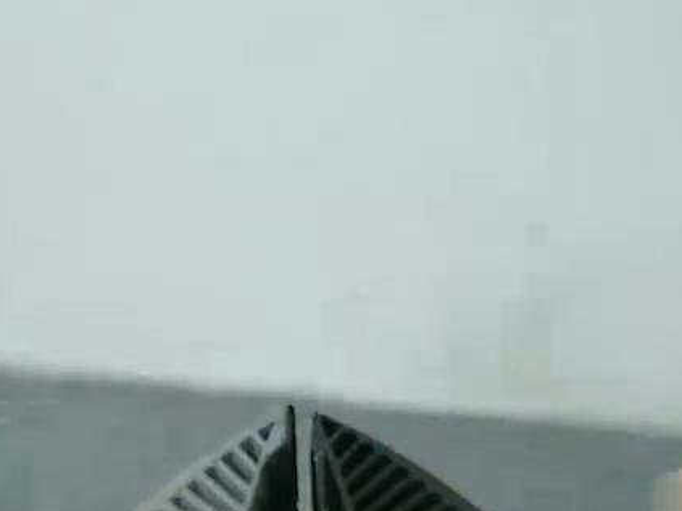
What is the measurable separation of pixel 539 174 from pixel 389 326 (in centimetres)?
15.7

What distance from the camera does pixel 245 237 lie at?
53.0cm

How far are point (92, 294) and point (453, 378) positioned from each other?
29.0 centimetres

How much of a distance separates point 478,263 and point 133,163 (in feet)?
0.821

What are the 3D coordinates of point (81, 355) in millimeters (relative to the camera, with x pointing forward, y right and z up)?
(608, -214, -83)

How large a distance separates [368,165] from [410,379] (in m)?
0.174

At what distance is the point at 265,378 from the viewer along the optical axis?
0.581 m

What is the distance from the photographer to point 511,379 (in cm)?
53.9

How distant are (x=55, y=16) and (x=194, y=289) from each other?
0.670ft

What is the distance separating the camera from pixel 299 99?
1.542ft

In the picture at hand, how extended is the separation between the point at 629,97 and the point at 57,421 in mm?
413

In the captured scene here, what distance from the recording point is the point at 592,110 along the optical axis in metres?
0.432

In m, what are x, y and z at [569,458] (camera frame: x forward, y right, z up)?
(0.453, 0.146, -0.129)

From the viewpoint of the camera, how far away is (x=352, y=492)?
4.09 inches

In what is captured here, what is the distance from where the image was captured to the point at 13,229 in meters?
0.569

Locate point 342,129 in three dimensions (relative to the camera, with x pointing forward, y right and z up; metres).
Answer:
(0.473, 0.001, 0.080)

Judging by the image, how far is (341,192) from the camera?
0.496 metres

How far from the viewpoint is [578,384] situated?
532 mm
